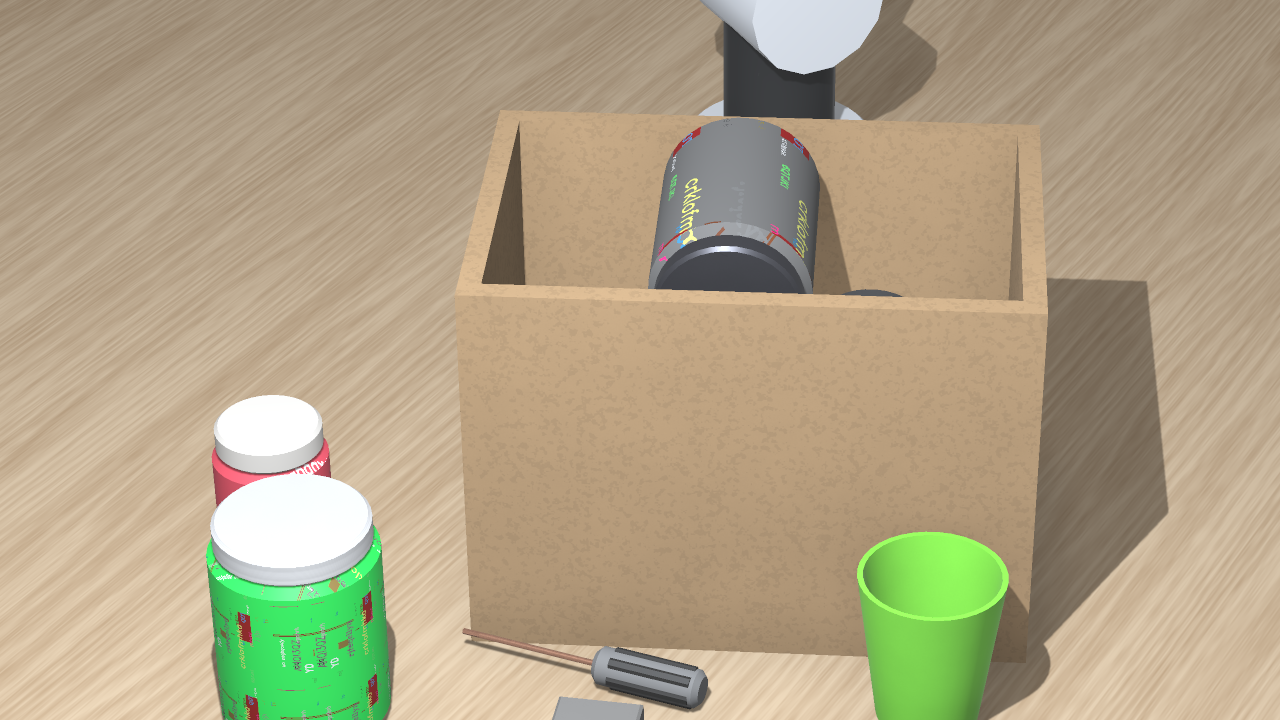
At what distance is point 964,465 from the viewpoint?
67.44 inches

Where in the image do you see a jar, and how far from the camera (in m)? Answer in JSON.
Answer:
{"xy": [737, 212], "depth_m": 1.716}

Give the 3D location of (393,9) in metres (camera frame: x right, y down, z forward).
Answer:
(-0.183, -0.260, 2.454)

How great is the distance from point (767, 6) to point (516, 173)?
321mm

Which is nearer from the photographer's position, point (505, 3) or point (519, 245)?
point (519, 245)

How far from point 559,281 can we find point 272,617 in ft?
1.048

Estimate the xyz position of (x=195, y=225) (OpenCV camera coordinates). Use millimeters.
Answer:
(-294, -89, 2186)

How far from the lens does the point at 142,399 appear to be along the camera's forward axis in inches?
79.07

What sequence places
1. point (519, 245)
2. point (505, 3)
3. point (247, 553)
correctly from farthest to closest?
point (505, 3), point (519, 245), point (247, 553)

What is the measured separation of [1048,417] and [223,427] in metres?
0.514

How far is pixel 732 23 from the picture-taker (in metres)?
2.131

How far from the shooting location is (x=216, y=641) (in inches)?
67.24

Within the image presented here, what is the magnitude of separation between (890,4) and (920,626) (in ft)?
2.882

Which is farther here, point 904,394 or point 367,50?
point 367,50

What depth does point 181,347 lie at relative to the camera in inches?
81.02

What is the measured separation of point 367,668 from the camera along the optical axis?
1.705m

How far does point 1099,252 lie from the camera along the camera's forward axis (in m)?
2.143

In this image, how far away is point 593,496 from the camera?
1.742 metres
